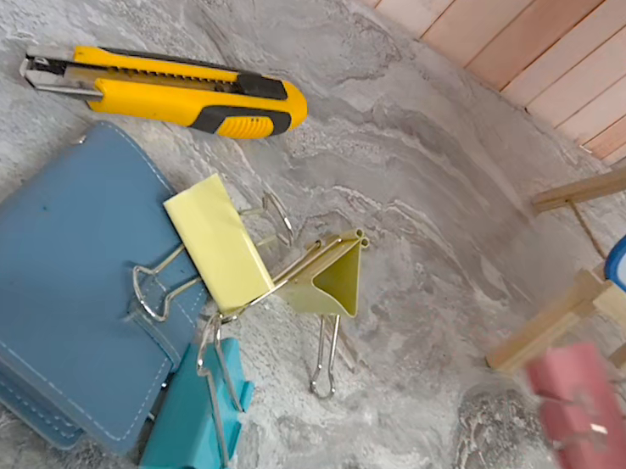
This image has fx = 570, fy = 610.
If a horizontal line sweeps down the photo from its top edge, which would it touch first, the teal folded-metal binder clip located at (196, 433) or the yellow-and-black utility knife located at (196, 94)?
The yellow-and-black utility knife.

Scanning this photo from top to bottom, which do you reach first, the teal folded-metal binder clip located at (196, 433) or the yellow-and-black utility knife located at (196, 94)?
The yellow-and-black utility knife.

